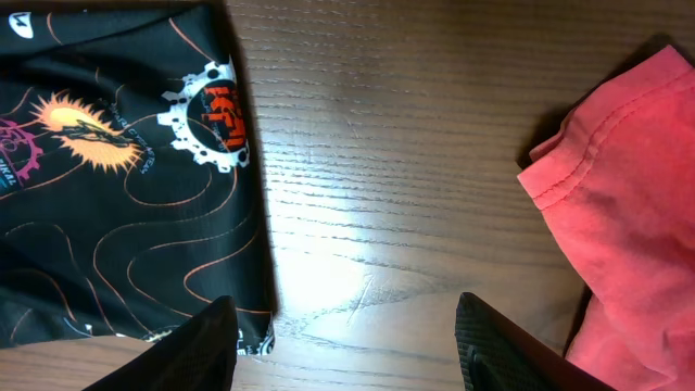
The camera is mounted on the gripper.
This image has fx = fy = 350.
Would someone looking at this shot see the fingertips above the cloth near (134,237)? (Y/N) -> N
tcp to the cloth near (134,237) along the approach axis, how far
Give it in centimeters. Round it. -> 7 cm
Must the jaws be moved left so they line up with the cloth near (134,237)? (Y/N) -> Y
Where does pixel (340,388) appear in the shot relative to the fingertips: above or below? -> below
